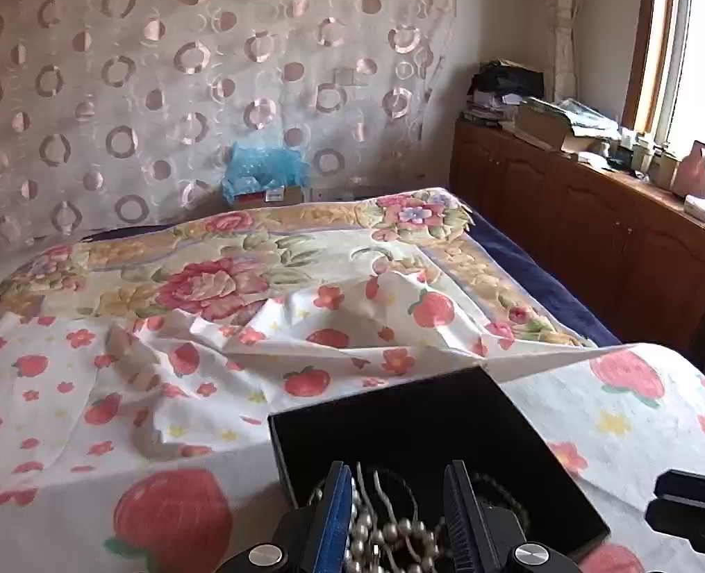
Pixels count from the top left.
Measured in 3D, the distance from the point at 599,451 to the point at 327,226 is 3.5 feet.
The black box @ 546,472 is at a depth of 0.6 feet.
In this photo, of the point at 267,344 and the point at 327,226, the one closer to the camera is the point at 267,344.
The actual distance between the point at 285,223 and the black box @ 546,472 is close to 3.7 feet.
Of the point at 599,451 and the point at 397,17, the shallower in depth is the point at 599,451.
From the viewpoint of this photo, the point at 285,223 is 4.1 feet away.
